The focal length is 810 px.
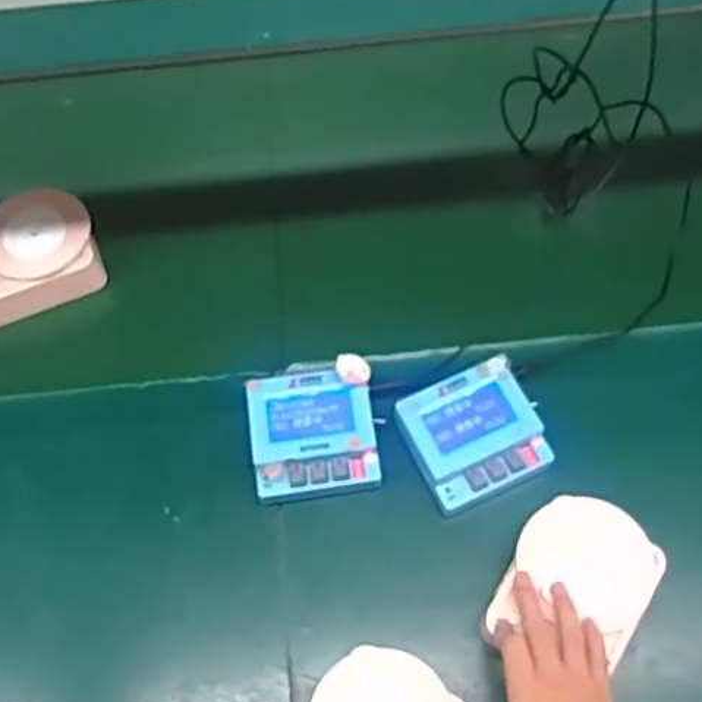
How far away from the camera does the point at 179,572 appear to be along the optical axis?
2.320ft

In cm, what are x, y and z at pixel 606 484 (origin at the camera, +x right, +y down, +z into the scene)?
(22.2, 11.7, 69.9)

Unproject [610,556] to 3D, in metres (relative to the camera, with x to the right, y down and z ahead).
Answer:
(0.196, 0.155, 0.603)

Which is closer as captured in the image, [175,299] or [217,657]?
[217,657]

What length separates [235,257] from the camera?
2.668ft

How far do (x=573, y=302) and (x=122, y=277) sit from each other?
45.3cm

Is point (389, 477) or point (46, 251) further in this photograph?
point (46, 251)

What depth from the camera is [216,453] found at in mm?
717

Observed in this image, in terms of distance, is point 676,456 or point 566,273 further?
point 566,273

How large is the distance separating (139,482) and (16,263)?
24.0cm

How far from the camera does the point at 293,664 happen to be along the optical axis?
0.629 m

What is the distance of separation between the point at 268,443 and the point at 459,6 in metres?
0.568

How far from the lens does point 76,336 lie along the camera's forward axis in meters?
0.825

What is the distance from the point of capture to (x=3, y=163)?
2.988 ft

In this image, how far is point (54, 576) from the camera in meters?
0.725

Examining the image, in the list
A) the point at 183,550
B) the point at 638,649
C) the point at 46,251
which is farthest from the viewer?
the point at 46,251

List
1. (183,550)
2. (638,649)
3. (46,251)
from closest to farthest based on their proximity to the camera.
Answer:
(638,649), (183,550), (46,251)

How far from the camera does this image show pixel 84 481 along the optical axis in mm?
740

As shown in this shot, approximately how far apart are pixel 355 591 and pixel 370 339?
0.261 m

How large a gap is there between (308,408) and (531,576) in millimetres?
223

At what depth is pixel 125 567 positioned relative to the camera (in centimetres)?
71.9

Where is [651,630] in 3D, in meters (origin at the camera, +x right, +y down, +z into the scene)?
(0.243, 0.227, 0.645)

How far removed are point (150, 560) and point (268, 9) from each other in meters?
0.619
